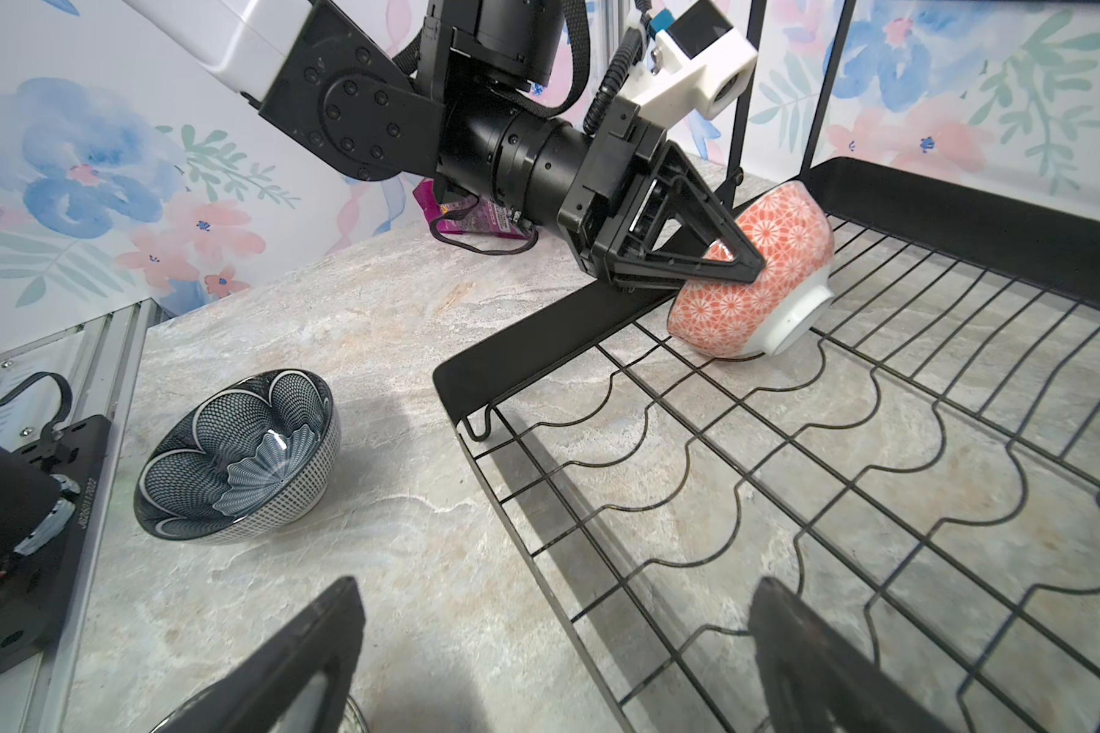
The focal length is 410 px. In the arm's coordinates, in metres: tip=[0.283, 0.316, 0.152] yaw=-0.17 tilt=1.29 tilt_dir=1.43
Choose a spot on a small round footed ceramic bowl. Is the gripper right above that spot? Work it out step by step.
Small round footed ceramic bowl: pixel (784, 232)
Where the gripper would land: (595, 721)
Offset right in the image ≈ 0.126 m
Offset up in the image ≈ 0.188 m
Image right, in the arm's axes = (cos(yaw), sin(yaw)) = (cos(-0.17), sin(-0.17)) = (0.986, -0.169)
Image up, in the arm's axes = (-sin(yaw), cos(yaw)) = (0.169, 0.986)
Move = offset right × image right + offset up × image up = 0.126 × (0.986, -0.169) + 0.188 × (0.169, 0.986) = (0.156, 0.164) m
Goal = tip + move = (0.283, 0.316) + (0.156, 0.164) = (0.439, 0.480) m
Distance to move = √(0.156² + 0.164²) = 0.226 m
Lined up (within 0.02 m)? 0.226 ≥ 0.02, so no
